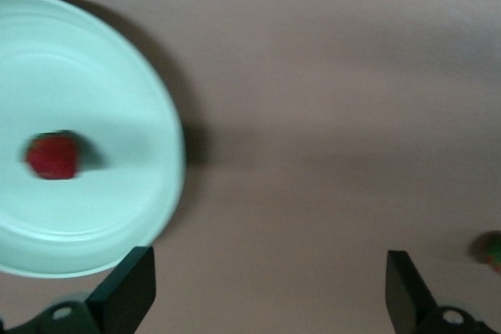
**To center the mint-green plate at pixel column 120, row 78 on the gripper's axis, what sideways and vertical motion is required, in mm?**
Left by 106 millimeters; up by 83 millimeters.

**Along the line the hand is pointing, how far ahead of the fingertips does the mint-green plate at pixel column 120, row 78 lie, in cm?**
Roughly 10.3 centimeters.

